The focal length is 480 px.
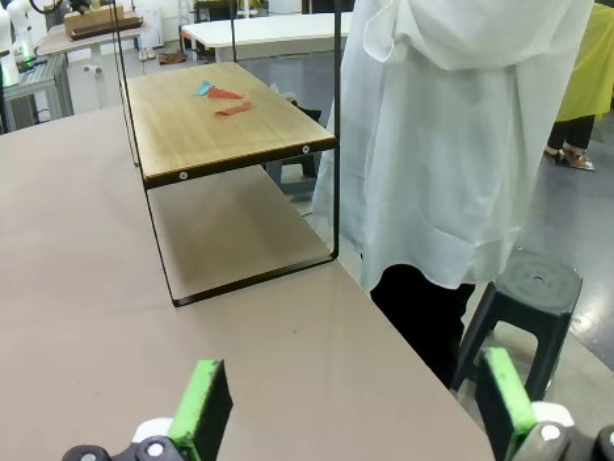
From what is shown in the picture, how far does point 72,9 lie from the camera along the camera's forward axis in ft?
6.851

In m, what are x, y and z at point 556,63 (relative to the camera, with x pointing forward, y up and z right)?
(0.479, 0.198, 0.293)

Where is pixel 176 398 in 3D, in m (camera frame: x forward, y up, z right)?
(0.411, -0.156, -0.123)

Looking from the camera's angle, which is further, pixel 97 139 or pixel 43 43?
pixel 43 43

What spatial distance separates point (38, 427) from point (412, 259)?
21.01 inches

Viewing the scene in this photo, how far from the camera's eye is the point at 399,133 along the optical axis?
0.580 meters

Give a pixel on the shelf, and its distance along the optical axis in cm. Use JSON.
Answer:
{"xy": [227, 133], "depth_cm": 51.1}

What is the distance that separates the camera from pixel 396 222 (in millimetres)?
655

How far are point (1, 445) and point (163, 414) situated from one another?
6.70 inches

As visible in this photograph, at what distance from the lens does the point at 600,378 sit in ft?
4.353

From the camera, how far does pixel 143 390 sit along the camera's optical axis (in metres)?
0.417

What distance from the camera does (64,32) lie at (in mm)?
2262

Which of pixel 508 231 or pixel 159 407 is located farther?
pixel 508 231

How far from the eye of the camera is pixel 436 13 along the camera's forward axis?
0.429m

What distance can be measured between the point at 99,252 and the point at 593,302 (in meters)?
1.788

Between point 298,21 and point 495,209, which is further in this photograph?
point 298,21

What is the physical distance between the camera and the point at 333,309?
511mm

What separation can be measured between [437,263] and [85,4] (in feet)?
7.637
